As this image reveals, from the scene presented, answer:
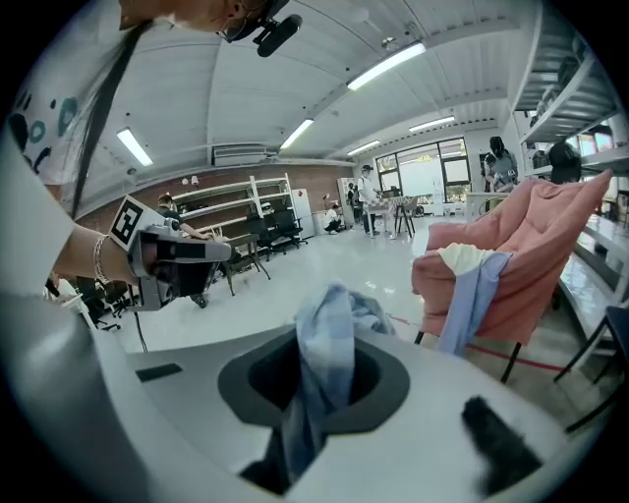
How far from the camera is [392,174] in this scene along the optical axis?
4.91m

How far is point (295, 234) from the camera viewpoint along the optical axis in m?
3.93

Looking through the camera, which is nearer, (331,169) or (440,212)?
(440,212)

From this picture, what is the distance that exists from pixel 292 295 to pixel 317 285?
336 millimetres

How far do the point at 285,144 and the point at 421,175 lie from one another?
180.49 inches

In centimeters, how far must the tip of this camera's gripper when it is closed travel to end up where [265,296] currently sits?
190.3

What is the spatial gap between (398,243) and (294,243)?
261.0 cm

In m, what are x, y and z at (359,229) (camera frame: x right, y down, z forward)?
(1.146, -0.728, 4.238)

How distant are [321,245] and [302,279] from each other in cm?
160.6

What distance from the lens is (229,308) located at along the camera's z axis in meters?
1.66

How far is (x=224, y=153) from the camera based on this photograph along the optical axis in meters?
2.91

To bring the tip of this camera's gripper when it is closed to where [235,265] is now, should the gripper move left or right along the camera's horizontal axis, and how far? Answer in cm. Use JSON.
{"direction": "left", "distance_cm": 143.3}

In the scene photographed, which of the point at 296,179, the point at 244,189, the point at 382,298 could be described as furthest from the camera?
the point at 296,179

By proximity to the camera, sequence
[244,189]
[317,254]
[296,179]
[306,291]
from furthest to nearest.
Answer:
[296,179] > [244,189] > [317,254] > [306,291]

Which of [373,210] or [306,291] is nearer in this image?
[306,291]

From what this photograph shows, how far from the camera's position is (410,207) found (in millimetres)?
2589

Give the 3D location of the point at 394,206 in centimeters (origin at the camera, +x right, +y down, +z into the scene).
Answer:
(138.5, -88.4, 251.7)

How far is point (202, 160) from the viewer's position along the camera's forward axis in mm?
3055

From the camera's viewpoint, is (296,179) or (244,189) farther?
(296,179)

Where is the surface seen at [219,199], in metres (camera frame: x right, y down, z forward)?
(-2.789, -1.499, 3.483)

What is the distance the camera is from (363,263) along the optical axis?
2.07 m

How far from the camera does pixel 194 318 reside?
1.55 meters

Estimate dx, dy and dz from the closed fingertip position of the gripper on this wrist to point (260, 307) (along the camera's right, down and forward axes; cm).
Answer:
(-68.4, 56.4, 148.3)

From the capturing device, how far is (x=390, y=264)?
184.9 centimetres

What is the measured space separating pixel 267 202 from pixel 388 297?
3.92 m

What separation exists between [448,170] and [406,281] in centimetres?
506.1

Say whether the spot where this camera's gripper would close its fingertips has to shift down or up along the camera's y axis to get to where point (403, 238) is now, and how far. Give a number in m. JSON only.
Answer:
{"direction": "up", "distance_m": 0.372}
